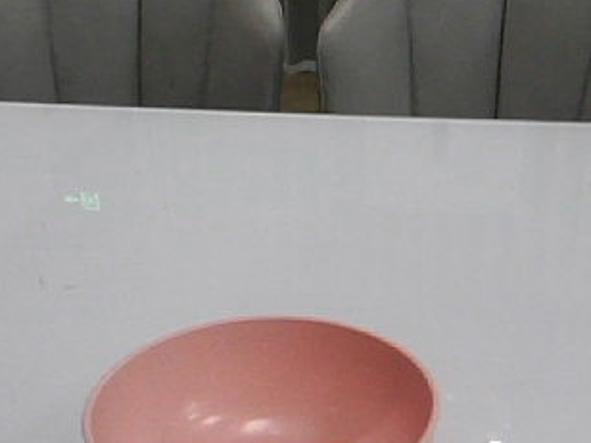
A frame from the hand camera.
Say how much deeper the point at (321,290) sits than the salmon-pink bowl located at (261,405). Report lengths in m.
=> It's 0.147 m deeper.
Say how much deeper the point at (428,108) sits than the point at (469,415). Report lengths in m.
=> It's 0.859 m deeper.
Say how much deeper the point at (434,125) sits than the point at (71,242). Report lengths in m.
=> It's 0.229 m deeper.
